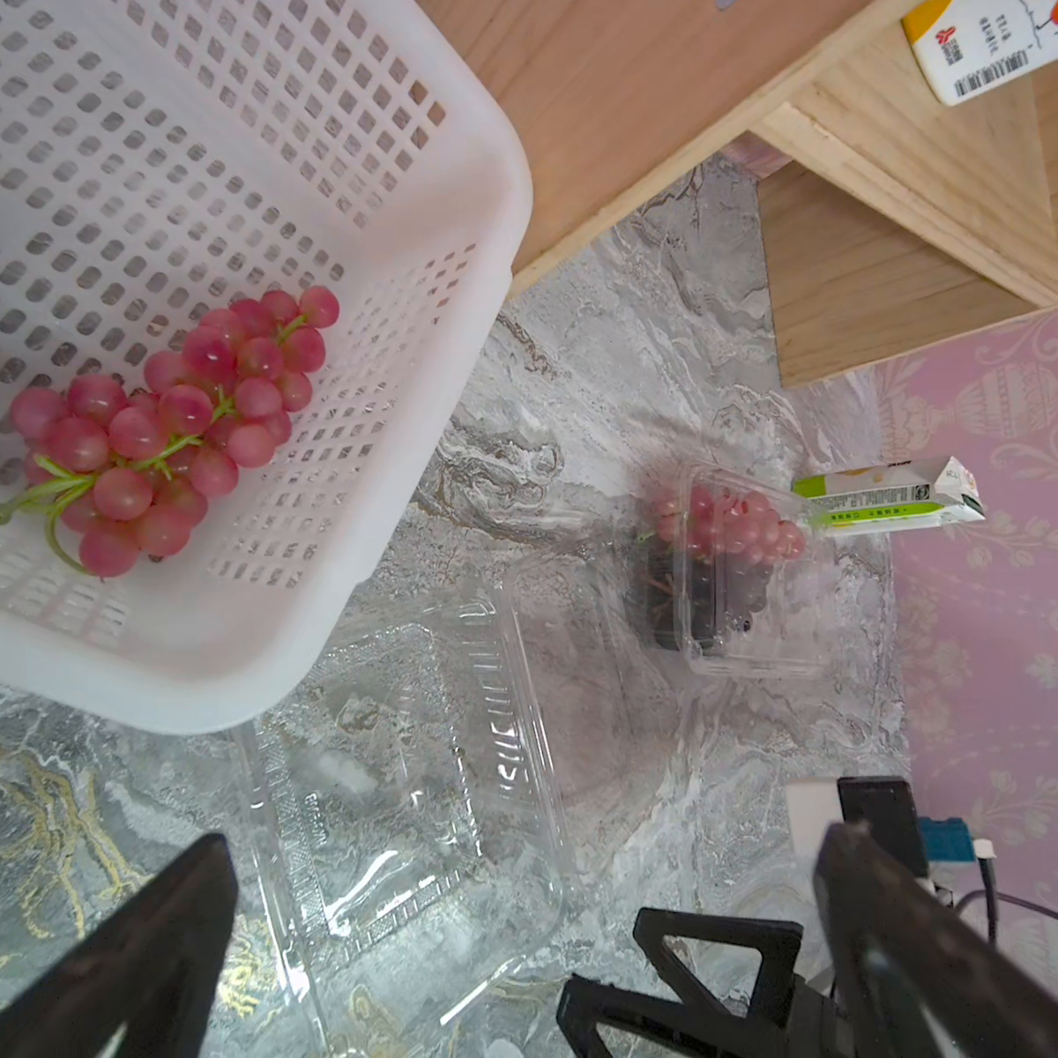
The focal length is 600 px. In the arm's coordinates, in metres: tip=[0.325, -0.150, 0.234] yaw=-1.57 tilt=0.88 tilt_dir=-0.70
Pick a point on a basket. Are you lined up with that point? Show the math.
Basket: at (496, 183)
Spot straight below the gripper: (230, 707)
Offset right in the image ≈ 0.074 m
Offset up in the image ≈ 0.215 m
Image right, in the arm's axes = (cos(yaw), sin(yaw)) = (cos(-1.57), sin(-1.57)) = (0.001, -1.000)
Image up, in the arm's axes = (-sin(yaw), cos(yaw)) = (1.000, 0.001)
Move = offset right × image right + offset up × image up = 0.074 × (0.001, -1.000) + 0.215 × (1.000, 0.001) = (0.215, -0.074) m
Goal = tip + move = (0.325, -0.150) + (0.215, -0.074) = (0.540, -0.224) m
Length of the move = √(0.215² + (-0.074)²) = 0.227 m
Lined up (within 0.02 m)? 0.227 ≥ 0.02, so no
